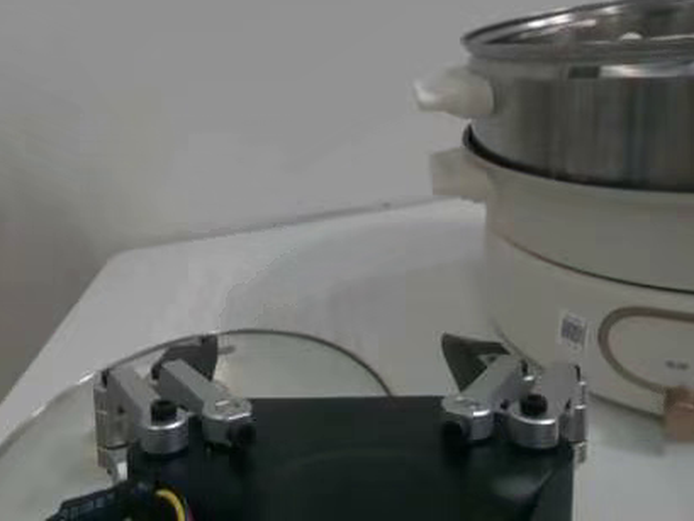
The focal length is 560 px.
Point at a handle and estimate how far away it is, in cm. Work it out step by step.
Position in the image: (453, 92)
Edge pixels: (414, 92), (492, 92)
Size in pixels = 492 - 414 = 78 px
Real size ~ 4.9 cm
Depth = focal length * real size / size in pixels = 560 * 4.9 / 78 = 35.2 cm
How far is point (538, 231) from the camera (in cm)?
33.0
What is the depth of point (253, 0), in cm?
63.3
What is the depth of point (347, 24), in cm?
64.1
